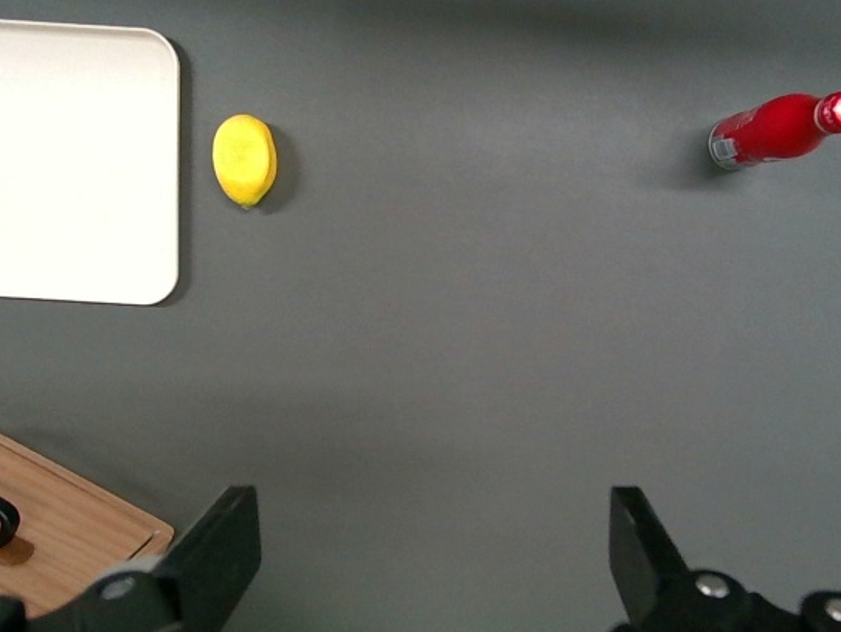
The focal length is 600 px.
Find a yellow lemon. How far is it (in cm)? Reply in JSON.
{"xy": [245, 160], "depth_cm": 56.1}
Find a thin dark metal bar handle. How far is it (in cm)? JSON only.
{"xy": [8, 516], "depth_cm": 49.9}
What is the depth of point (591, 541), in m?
0.649
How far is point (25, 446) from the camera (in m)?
0.628
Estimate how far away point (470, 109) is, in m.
0.600
